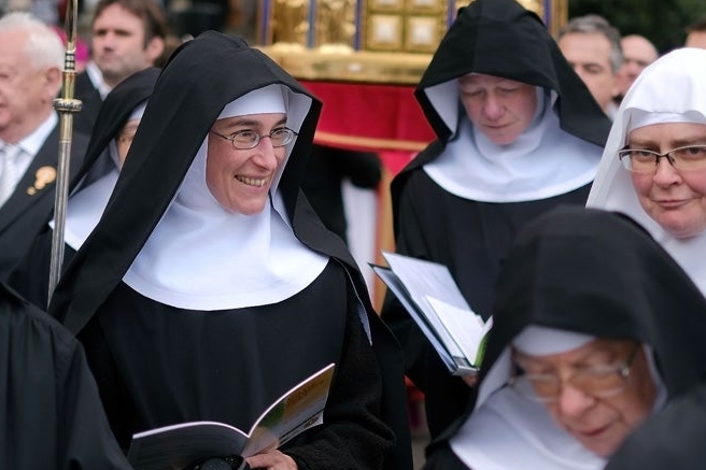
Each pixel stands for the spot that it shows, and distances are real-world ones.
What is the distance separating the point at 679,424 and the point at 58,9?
21889mm

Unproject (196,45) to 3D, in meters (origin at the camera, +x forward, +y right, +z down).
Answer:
(3.67, -0.39, -0.47)

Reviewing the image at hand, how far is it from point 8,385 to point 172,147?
89 cm

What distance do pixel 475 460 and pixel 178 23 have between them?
19.1 metres

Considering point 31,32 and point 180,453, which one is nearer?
point 180,453

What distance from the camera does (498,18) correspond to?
4.87 meters

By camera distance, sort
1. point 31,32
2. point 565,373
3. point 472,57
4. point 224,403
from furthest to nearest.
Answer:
point 31,32 > point 472,57 > point 224,403 > point 565,373

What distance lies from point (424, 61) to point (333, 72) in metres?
0.48

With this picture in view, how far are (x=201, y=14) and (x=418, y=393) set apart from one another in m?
13.9

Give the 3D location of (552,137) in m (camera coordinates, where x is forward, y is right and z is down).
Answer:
(4.98, 0.67, -0.33)

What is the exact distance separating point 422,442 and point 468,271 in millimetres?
2831

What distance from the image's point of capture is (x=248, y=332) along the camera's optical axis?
11.5 feet

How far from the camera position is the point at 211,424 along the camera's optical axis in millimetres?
3161

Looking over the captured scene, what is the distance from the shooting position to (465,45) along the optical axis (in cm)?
490

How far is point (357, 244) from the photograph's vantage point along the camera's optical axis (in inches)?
301

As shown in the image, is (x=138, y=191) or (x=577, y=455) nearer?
(x=577, y=455)

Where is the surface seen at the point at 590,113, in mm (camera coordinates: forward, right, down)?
(4948, 791, -405)

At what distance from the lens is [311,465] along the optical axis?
3479 millimetres

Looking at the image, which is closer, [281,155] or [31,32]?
[281,155]

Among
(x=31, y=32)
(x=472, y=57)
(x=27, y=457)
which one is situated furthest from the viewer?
(x=31, y=32)

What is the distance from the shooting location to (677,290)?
2.28 meters

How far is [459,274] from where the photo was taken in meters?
4.77

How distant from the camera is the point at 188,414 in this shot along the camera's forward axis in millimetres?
3470
